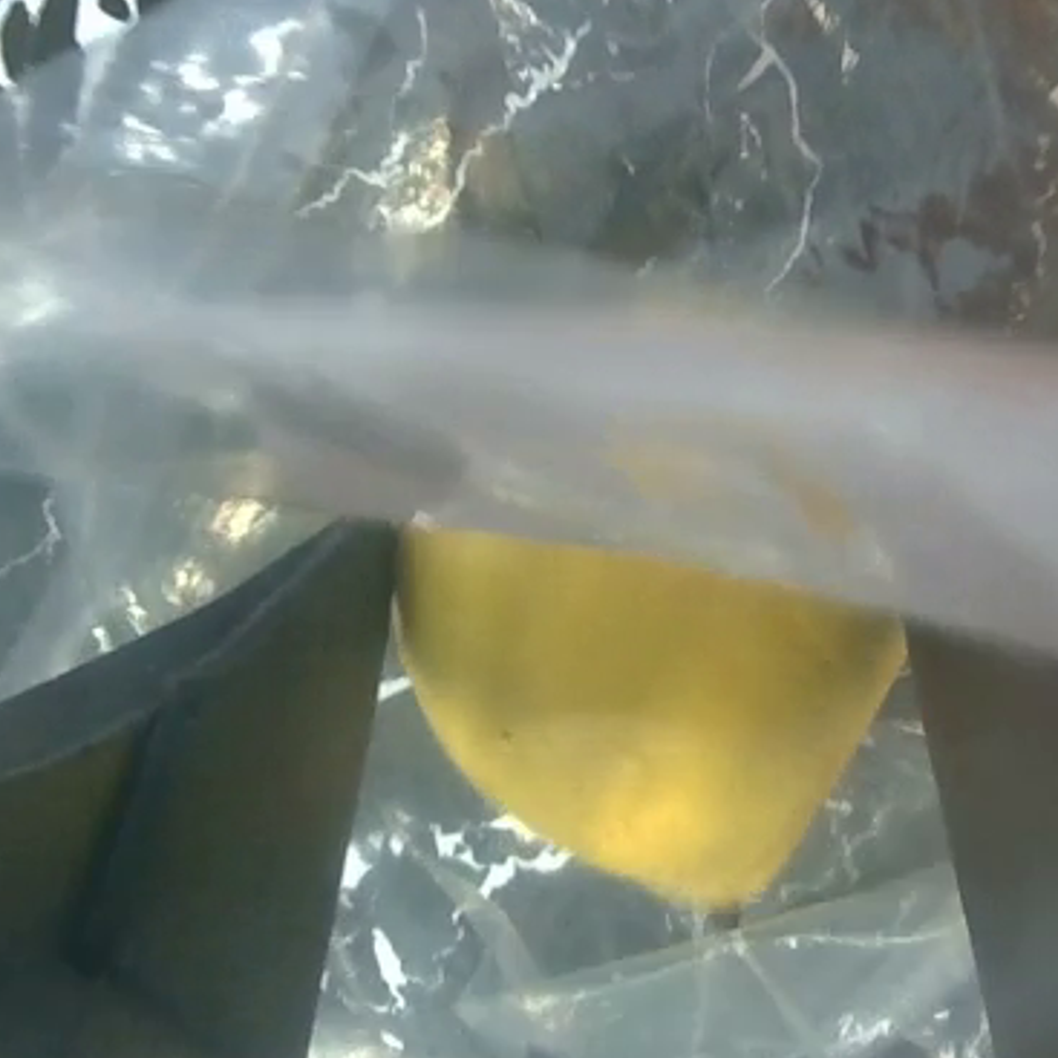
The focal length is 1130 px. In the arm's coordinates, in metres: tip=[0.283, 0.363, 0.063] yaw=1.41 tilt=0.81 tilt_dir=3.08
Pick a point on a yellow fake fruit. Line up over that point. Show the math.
Yellow fake fruit: pixel (661, 713)
Spot straight below the gripper: (643, 542)
Offset right in the image ≈ 0.005 m
Offset up in the image ≈ -0.015 m
Image right, in the arm's axes = (cos(yaw), sin(yaw)) = (cos(1.41), sin(1.41)) = (0.160, 0.987)
Image up, in the arm's axes = (-sin(yaw), cos(yaw)) = (-0.987, 0.160)
Move = offset right · image right + offset up · image up = 0.005 · (0.160, 0.987) + (-0.015) · (-0.987, 0.160) = (0.016, 0.003) m
Target = tip + move = (0.283, 0.363) + (0.016, 0.003) = (0.299, 0.366) m
Distance to move = √(0.016² + 0.003²) = 0.016 m
Lined up to begin with (within 0.02 m)? 0.016 < 0.02, so yes
